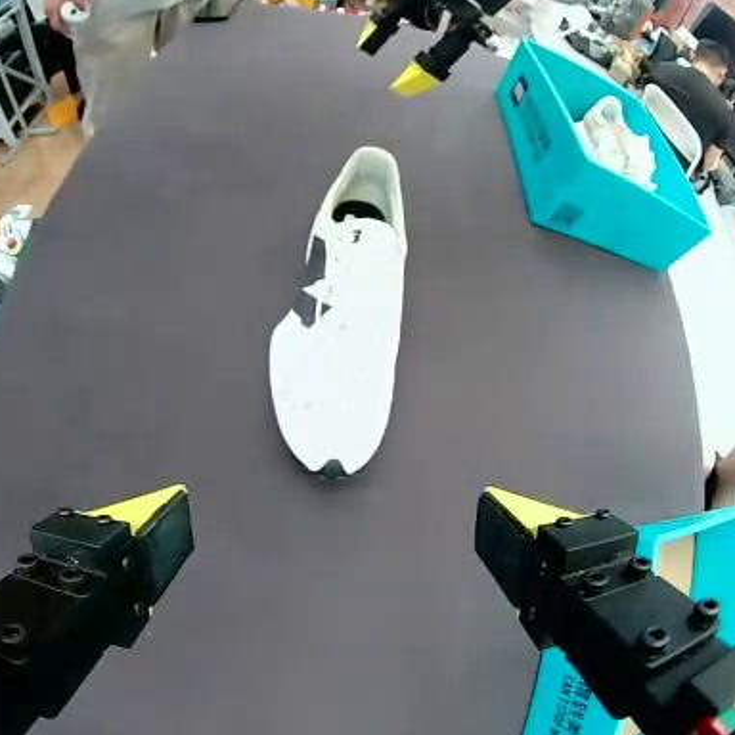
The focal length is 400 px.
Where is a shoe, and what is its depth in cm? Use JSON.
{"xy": [335, 341], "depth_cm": 31.7}
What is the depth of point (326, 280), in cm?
32.5
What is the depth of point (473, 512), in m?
0.349
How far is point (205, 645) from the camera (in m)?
0.269
